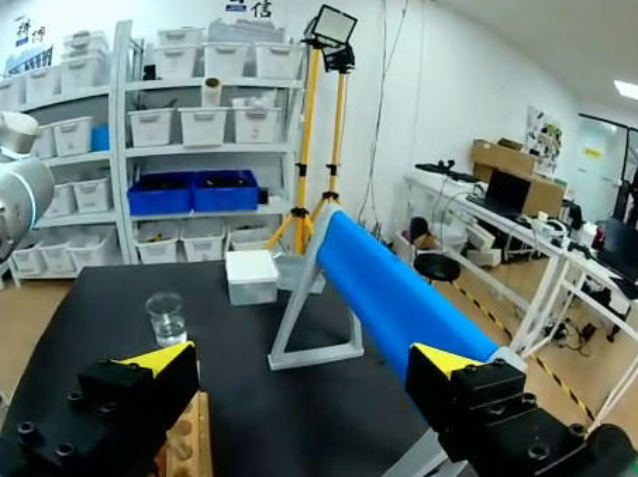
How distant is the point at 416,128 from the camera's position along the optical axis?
2.62 meters

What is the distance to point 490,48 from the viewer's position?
2.51m

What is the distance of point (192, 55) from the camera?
1468 millimetres

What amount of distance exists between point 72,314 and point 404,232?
8.110ft

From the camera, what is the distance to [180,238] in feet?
6.24

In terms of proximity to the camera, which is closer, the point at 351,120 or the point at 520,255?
the point at 351,120

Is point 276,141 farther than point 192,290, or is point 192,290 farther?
point 276,141

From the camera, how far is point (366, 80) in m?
2.29

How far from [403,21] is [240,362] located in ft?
9.69

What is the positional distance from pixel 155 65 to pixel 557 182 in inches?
216.59

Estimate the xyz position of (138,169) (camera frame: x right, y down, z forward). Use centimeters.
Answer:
(-139.1, -54.5, 195.9)

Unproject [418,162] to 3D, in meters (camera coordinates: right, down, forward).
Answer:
(0.997, -0.756, 2.777)

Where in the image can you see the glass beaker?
[168,317]

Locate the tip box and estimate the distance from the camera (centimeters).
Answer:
[252,275], 59.4 centimeters

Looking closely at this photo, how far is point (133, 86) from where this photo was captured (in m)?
1.33

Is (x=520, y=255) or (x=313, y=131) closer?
(x=313, y=131)

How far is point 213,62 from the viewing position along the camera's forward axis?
1494mm

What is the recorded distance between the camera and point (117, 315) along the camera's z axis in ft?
1.63

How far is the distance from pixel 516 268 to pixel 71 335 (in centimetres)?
347.5
